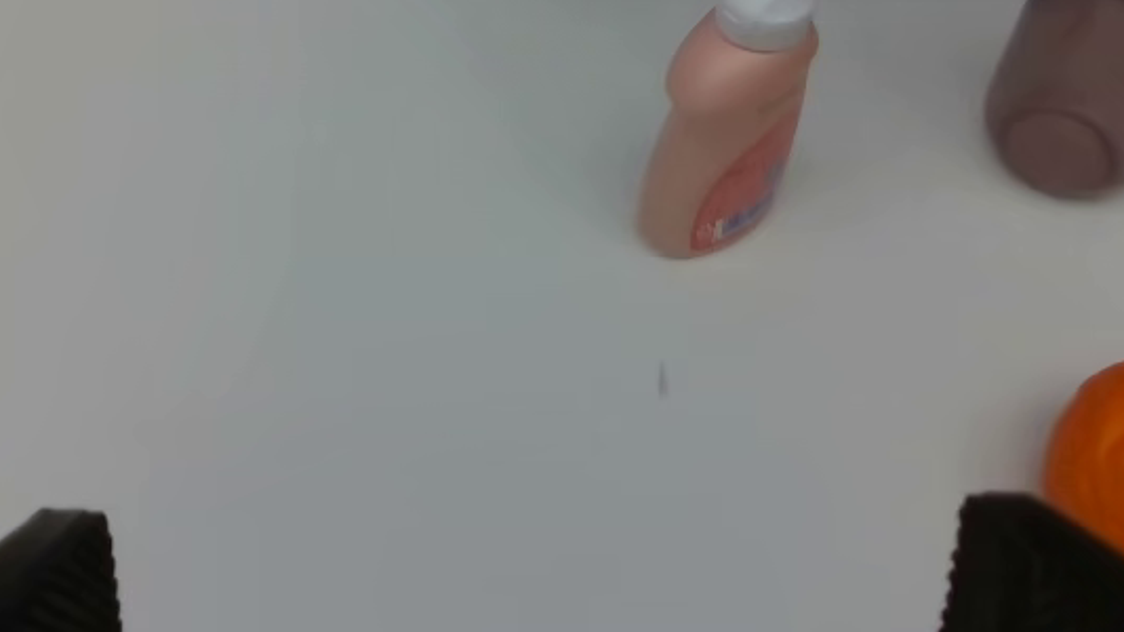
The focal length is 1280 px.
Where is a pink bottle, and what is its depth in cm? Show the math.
Position in the image: (729, 116)
Opposite edges: (665, 82), (798, 117)
Apparent size = √((798 − 665)² + (117 − 82)²) = 138 px
Actual size ≈ 4.8 cm
Distance from the camera = focal length × actual size ÷ apparent size = 1280 × 4.8 ÷ 138 = 44.5 cm
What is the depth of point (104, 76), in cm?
51.8
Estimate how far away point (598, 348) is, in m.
0.440
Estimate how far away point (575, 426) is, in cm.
42.0
